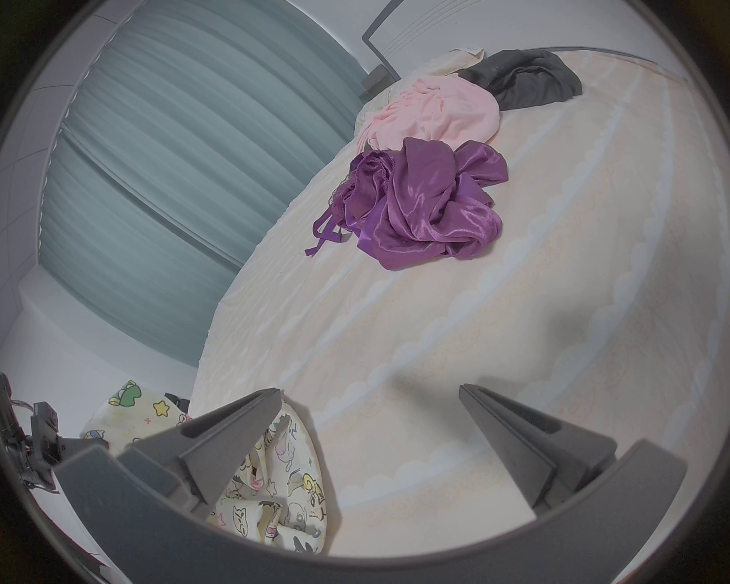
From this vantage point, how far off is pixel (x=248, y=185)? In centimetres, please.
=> 114.3
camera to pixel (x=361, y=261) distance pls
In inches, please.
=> 9.7
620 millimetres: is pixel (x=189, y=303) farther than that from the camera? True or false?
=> true
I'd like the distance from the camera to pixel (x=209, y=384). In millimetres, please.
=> 506
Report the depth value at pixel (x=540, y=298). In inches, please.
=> 3.9
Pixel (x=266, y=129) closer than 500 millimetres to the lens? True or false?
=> false
